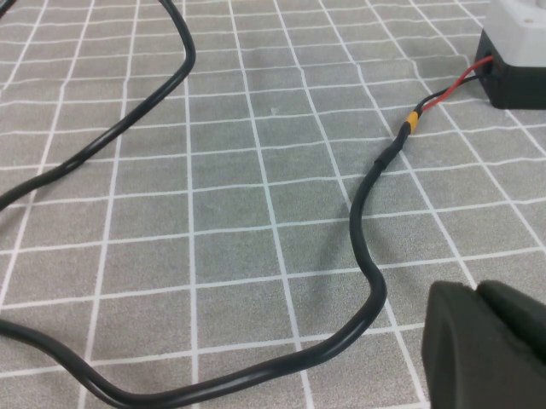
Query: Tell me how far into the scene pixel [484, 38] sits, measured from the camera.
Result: Roughly 39.7cm.
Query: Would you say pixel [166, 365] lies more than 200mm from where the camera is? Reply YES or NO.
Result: YES.
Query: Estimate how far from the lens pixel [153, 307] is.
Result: It's about 26.2cm away.
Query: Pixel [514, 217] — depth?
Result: Pixel [514, 217] sits about 29.2cm away.
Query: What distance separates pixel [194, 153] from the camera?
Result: Its depth is about 35.2cm.
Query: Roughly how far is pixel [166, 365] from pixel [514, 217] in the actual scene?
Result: About 20.2cm.
